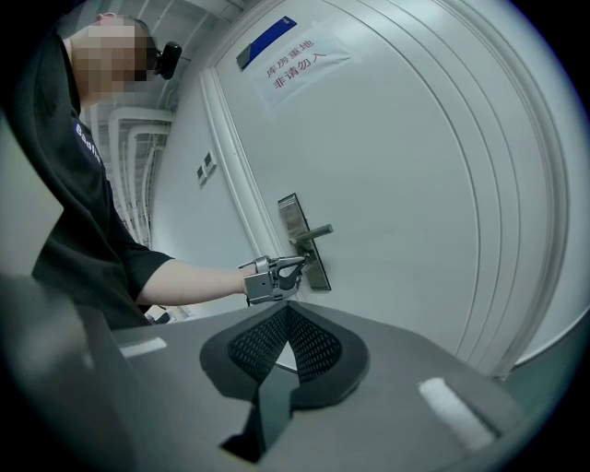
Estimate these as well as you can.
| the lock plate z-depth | 42.4 cm |
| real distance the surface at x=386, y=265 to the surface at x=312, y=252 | 22.0 cm |
